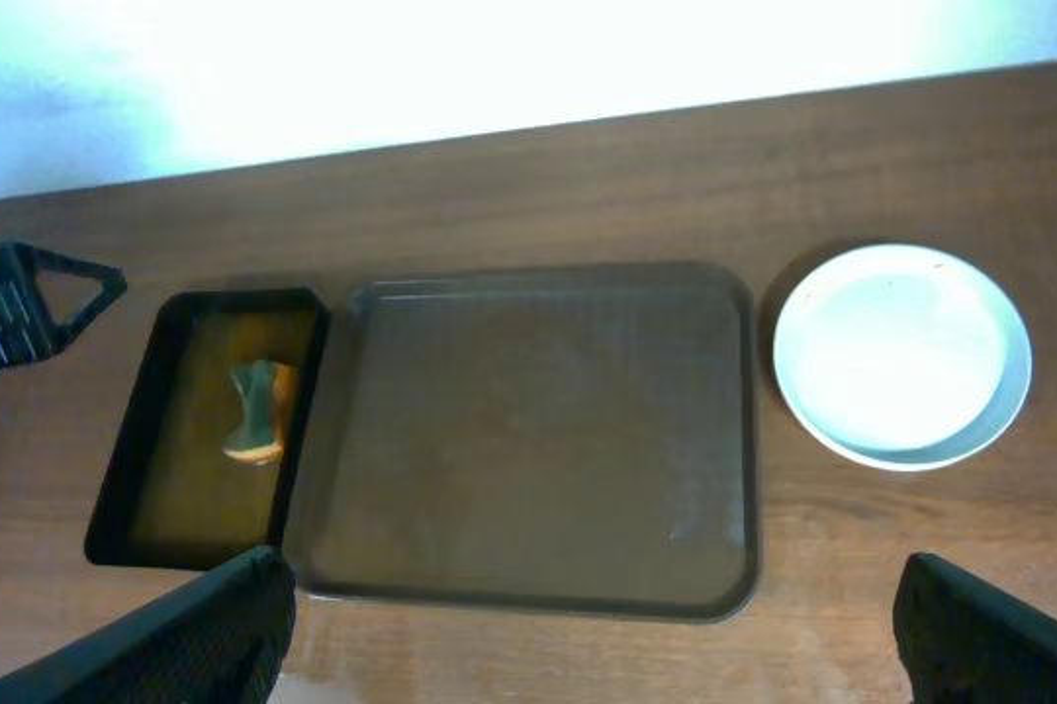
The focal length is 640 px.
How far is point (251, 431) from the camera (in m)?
0.589
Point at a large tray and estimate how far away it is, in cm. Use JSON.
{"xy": [539, 440], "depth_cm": 56.3}
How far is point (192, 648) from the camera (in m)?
0.072
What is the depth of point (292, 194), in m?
0.737
